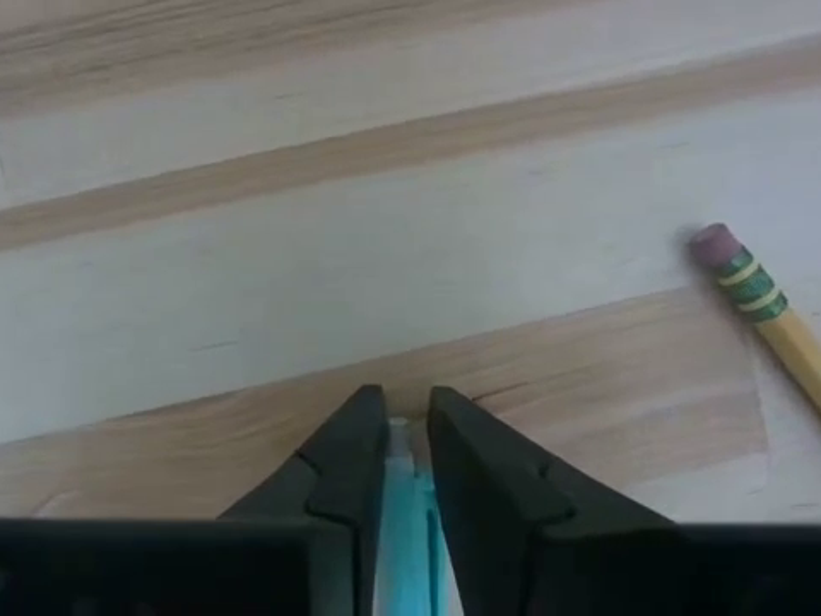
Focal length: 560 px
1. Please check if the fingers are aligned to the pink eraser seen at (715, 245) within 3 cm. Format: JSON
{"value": false}
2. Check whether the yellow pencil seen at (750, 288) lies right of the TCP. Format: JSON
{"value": true}
